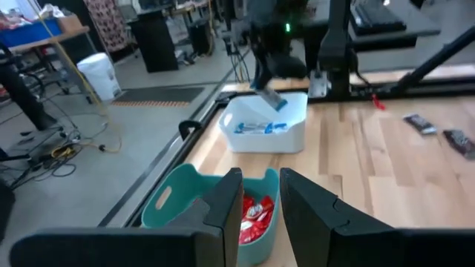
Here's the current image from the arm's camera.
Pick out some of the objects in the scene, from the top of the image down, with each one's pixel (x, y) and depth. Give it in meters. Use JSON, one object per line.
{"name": "black keyboard", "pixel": [370, 18], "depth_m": 0.920}
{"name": "cardboard box", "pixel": [72, 23], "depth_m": 3.524}
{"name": "blue storage bin", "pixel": [35, 32], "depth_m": 3.187}
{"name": "white trash bucket", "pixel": [98, 69], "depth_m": 3.499}
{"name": "black floor mat", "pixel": [148, 96], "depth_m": 3.492}
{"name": "white plastic bin", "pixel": [247, 108], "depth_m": 0.643}
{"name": "dark snack bar", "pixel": [422, 125], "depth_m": 0.500}
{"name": "teal plastic bin", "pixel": [185, 185], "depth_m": 0.457}
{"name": "red candy wrapper", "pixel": [257, 218], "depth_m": 0.379}

